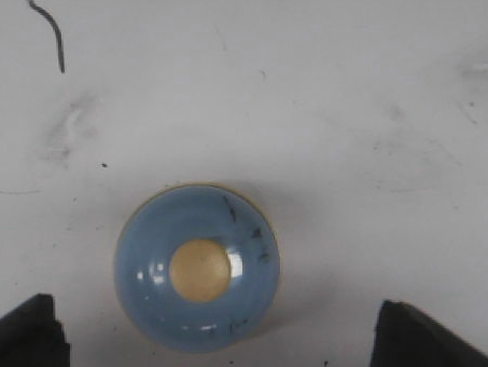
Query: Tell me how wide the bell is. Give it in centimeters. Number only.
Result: 6
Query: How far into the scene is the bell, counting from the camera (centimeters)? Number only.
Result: 17
